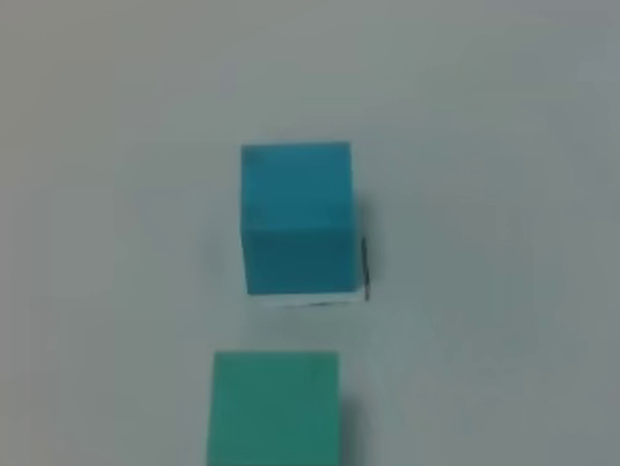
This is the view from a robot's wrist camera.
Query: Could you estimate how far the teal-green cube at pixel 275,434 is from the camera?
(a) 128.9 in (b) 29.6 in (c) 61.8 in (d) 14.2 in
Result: (d)
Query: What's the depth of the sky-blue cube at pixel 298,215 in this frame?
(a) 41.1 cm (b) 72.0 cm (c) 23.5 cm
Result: (a)
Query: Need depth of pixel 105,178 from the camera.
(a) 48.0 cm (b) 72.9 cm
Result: (a)
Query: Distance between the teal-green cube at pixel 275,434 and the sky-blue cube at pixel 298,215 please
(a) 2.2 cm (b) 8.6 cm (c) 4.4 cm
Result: (b)
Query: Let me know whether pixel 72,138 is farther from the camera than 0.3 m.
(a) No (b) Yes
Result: (b)
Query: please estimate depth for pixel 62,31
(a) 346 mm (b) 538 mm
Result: (b)
